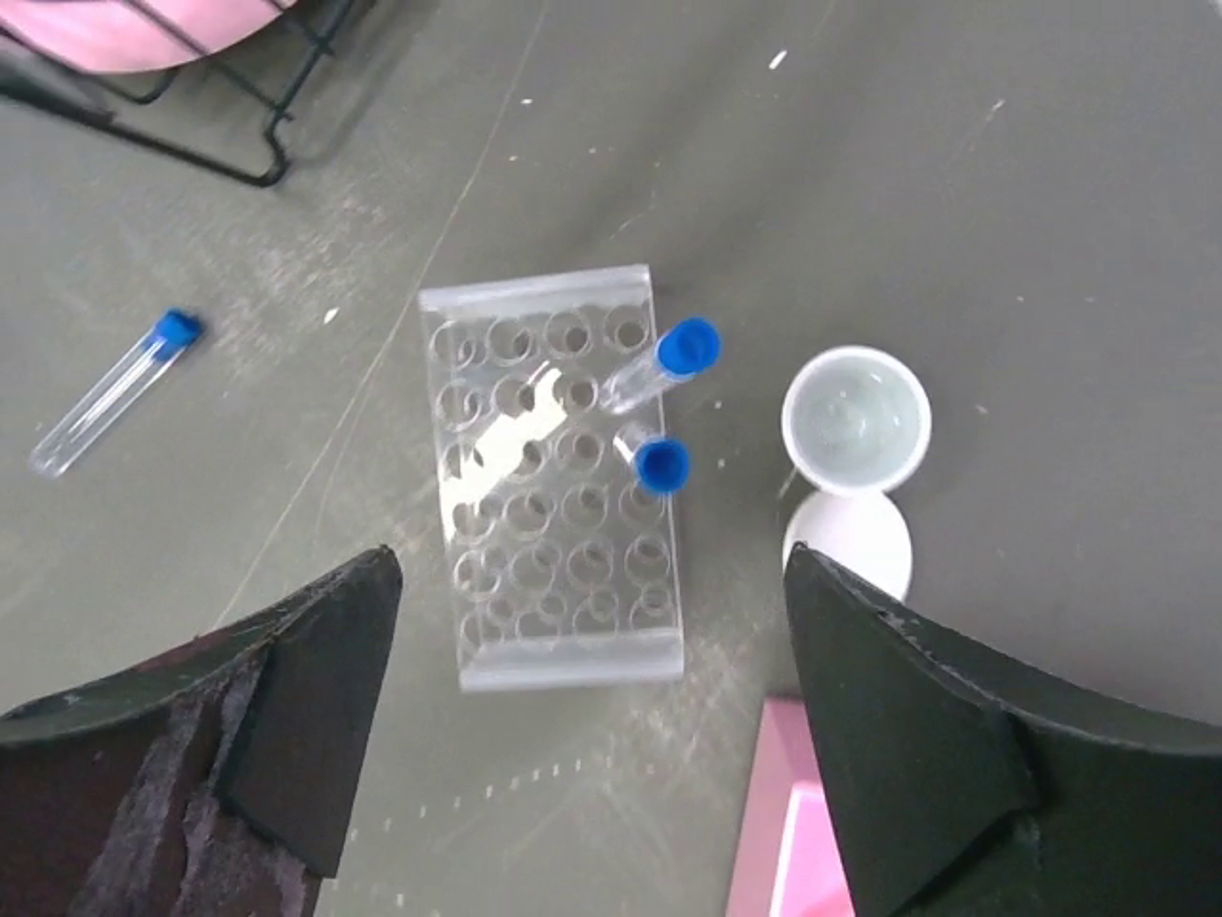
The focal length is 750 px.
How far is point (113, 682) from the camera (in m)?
0.084
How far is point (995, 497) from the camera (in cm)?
26.2
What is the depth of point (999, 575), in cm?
26.4
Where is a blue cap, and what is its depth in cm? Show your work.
Position in the image: (663, 463)
Edges: (657, 439), (668, 493)
Apparent size = √((668 - 657)² + (493 - 439)²) = 55 px
Real size ≈ 1.4 cm
Depth = focal length × real size / apparent size = 750 × 1.4 / 55 = 19.1 cm
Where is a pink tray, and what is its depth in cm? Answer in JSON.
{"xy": [100, 37], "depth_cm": 23.6}
